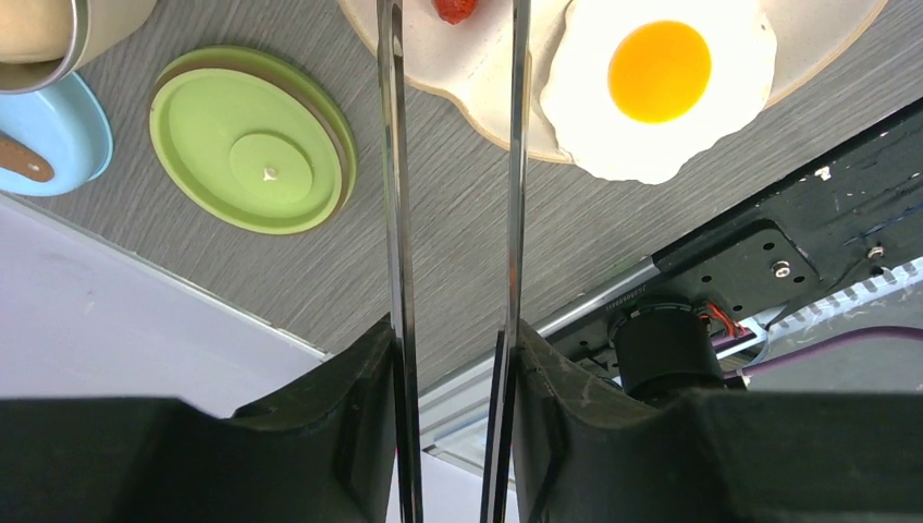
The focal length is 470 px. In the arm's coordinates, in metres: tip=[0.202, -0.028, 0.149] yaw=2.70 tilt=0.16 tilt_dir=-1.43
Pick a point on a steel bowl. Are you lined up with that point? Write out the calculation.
Steel bowl: at (54, 26)
Where the gripper would land: (480, 125)
Offset right in the picture ≈ -0.165 m
Offset up in the picture ≈ 0.060 m
Picture right, in the arm's axes = (cos(yaw), sin(yaw)) = (cos(2.70), sin(2.70)) = (-0.904, 0.427)
Picture up, in the arm's axes = (-sin(yaw), cos(yaw)) = (-0.427, -0.904)
Move = offset right · picture right + offset up · picture up = -0.165 · (-0.904, 0.427) + 0.060 · (-0.427, -0.904) = (0.124, -0.125) m
New position = tip + move = (0.202, -0.028) + (0.124, -0.125) = (0.326, -0.153) m
Distance to move = √(0.124² + (-0.125)²) = 0.176 m
Lined up (within 0.02 m)? 0.176 ≥ 0.02, so no
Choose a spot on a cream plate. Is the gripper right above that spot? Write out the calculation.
Cream plate: at (479, 93)
Where the gripper would land: (480, 125)
Offset right in the picture ≈ 0.001 m
Offset up in the picture ≈ 0.031 m
Picture right, in the arm's axes = (cos(yaw), sin(yaw)) = (cos(2.70), sin(2.70)) = (-0.904, 0.427)
Picture up, in the arm's axes = (-sin(yaw), cos(yaw)) = (-0.427, -0.904)
Move = offset right · picture right + offset up · picture up = 0.001 · (-0.904, 0.427) + 0.031 · (-0.427, -0.904) = (-0.014, -0.028) m
New position = tip + move = (0.202, -0.028) + (-0.014, -0.028) = (0.188, -0.056) m
Distance to move = √((-0.014)² + (-0.028)²) = 0.031 m
Lined up (within 0.02 m)? 0.031 ≥ 0.02, so no
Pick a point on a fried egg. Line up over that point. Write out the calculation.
Fried egg: at (657, 76)
Where the gripper would land: (480, 125)
Offset right in the picture ≈ 0.073 m
Offset up in the picture ≈ 0.041 m
Picture right, in the arm's axes = (cos(yaw), sin(yaw)) = (cos(2.70), sin(2.70)) = (-0.904, 0.427)
Picture up, in the arm's axes = (-sin(yaw), cos(yaw)) = (-0.427, -0.904)
Move = offset right · picture right + offset up · picture up = 0.073 · (-0.904, 0.427) + 0.041 · (-0.427, -0.904) = (-0.083, -0.006) m
New position = tip + move = (0.202, -0.028) + (-0.083, -0.006) = (0.119, -0.034) m
Distance to move = √((-0.083)² + (-0.006)²) = 0.083 m
Lined up before moving (within 0.02 m)? 0.083 ≥ 0.02, so no
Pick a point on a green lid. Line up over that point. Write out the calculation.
Green lid: at (251, 137)
Where the gripper would land: (480, 125)
Offset right in the picture ≈ -0.123 m
Offset up in the picture ≈ -0.006 m
Picture right, in the arm's axes = (cos(yaw), sin(yaw)) = (cos(2.70), sin(2.70)) = (-0.904, 0.427)
Picture up, in the arm's axes = (-sin(yaw), cos(yaw)) = (-0.427, -0.904)
Move = offset right · picture right + offset up · picture up = -0.123 · (-0.904, 0.427) + (-0.006) · (-0.427, -0.904) = (0.114, -0.047) m
New position = tip + move = (0.202, -0.028) + (0.114, -0.047) = (0.316, -0.075) m
Distance to move = √(0.114² + (-0.047)²) = 0.123 m
Lined up before moving (within 0.02 m)? 0.123 ≥ 0.02, so no
